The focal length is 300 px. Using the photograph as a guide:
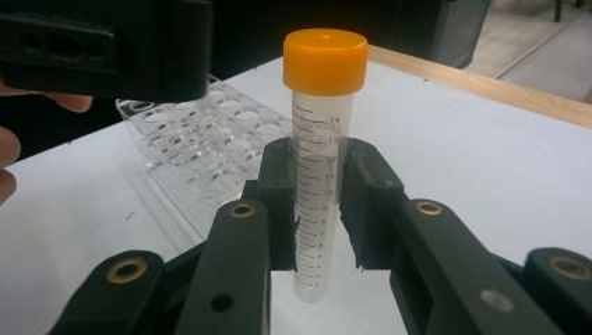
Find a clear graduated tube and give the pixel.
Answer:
(321, 173)

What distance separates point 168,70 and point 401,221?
0.206 ft

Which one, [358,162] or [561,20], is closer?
[358,162]

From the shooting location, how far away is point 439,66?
46.0 cm

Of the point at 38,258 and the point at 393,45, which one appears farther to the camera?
the point at 393,45

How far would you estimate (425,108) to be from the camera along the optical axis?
0.338 meters

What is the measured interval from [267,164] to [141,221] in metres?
0.196

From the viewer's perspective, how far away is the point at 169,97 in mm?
66

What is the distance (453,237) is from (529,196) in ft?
0.753

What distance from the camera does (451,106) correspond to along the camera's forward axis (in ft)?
1.109

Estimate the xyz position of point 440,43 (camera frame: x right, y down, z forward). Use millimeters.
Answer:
(681, -581, 1420)

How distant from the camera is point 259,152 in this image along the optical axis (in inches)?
7.22

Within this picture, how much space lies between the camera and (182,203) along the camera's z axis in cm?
24.9

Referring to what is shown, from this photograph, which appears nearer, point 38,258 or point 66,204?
point 38,258

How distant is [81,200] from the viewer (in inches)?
10.07

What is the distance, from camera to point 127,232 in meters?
0.229

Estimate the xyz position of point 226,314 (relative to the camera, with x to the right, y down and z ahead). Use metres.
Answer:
(-0.010, 0.022, 0.044)

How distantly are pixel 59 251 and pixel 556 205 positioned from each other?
368 mm
